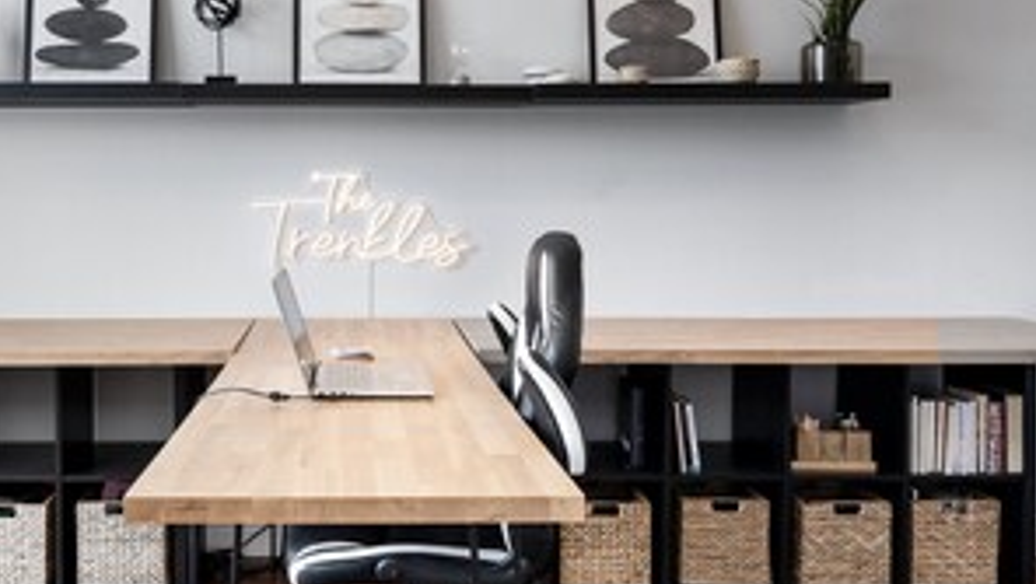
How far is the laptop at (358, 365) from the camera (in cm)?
217.6
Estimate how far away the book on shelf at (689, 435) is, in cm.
309.0
